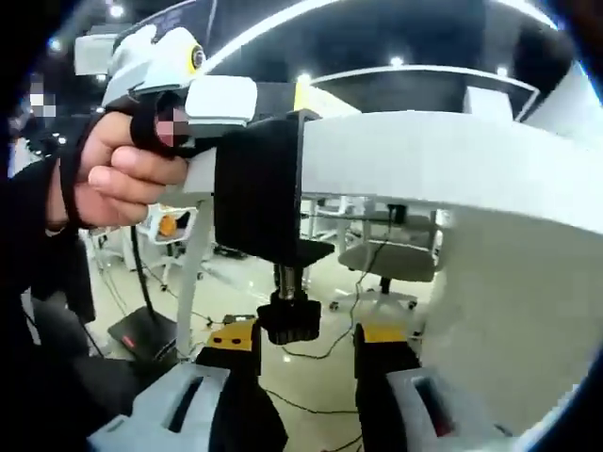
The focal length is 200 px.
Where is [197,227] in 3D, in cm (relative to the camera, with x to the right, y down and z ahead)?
(-39.2, 0.1, 61.1)

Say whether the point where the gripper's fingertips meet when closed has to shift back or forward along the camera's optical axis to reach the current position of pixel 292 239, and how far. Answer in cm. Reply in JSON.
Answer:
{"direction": "back", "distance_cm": 6.0}

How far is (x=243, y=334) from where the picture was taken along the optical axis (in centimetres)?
8.3

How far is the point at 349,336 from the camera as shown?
3.024 ft

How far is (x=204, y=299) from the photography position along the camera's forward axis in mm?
1169

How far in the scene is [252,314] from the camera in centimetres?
110.2

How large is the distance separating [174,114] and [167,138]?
0.55 inches

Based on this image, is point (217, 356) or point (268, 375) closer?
point (217, 356)

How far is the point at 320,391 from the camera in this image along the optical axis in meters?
0.583

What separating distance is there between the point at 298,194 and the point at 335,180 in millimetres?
15

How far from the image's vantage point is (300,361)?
752 millimetres

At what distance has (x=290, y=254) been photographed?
7.0cm

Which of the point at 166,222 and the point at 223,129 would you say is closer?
the point at 223,129

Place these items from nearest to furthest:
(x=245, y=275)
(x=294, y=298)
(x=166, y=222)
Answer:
(x=294, y=298), (x=166, y=222), (x=245, y=275)

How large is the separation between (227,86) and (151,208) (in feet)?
4.816

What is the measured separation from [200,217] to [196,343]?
0.653m

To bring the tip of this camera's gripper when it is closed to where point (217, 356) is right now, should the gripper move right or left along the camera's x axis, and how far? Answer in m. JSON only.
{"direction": "left", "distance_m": 0.050}

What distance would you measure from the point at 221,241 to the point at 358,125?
7.8cm

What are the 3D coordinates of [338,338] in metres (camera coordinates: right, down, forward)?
(0.146, 0.579, 0.912)

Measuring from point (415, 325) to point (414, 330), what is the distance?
58 mm

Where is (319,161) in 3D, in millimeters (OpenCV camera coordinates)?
(3, -20, 59)

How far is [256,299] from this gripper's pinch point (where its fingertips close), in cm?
129.5

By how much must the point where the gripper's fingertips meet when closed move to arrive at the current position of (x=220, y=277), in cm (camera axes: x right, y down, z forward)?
(-78.2, 37.8, 142.7)

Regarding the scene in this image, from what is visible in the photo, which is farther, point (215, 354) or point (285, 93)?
point (285, 93)

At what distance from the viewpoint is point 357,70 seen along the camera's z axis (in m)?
2.386

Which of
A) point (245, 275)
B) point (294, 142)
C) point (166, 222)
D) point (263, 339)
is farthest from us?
point (245, 275)

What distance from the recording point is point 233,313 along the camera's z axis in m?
1.083
